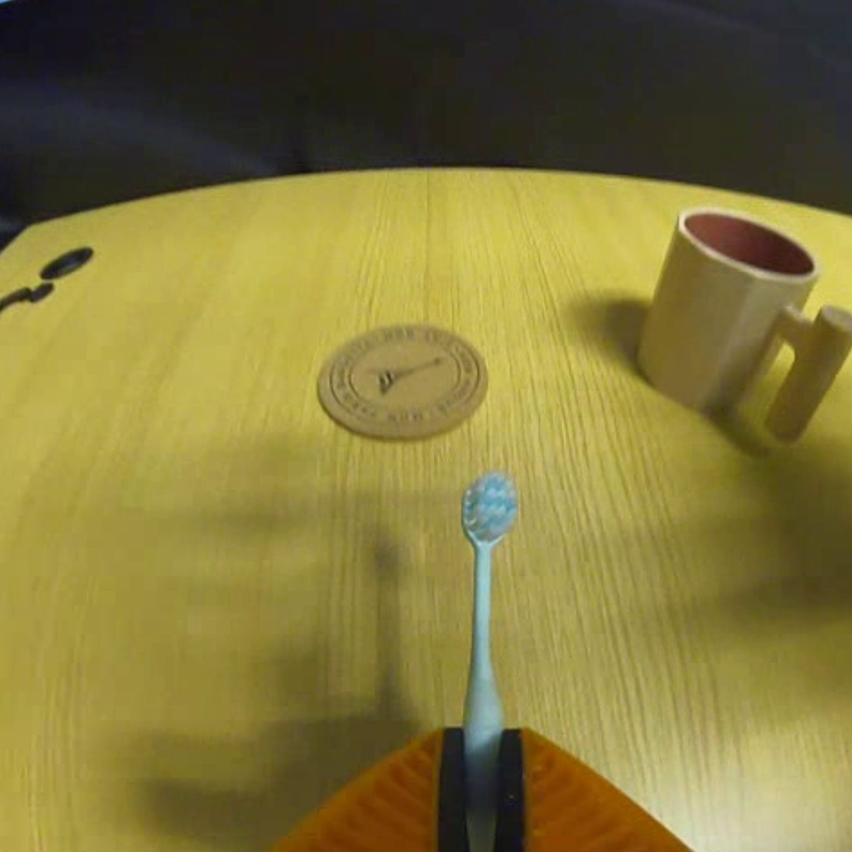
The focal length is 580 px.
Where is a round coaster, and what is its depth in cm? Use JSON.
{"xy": [406, 379], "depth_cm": 30.3}
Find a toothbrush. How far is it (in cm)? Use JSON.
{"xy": [485, 514], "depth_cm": 17.4}
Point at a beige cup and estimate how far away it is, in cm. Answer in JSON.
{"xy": [743, 271], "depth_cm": 22.6}
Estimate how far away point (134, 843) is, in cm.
15.0
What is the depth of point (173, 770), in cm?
17.3
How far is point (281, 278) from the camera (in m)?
0.362
